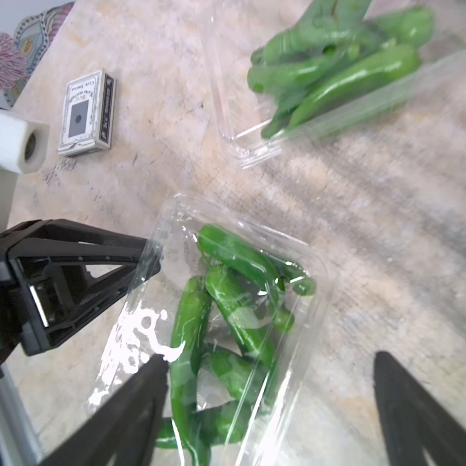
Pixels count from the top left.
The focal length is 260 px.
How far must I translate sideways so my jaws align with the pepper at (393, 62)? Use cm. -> right 7.6 cm
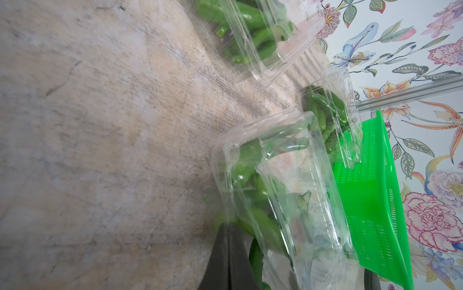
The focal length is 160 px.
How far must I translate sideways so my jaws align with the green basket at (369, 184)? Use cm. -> right 24.5 cm
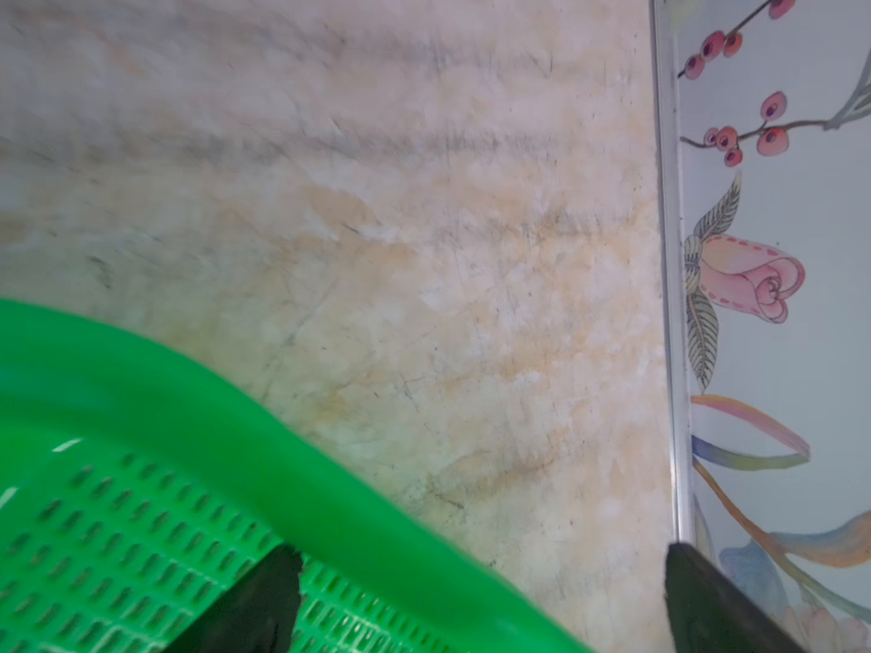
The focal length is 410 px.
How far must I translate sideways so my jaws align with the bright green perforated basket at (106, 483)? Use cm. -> left 11.9 cm
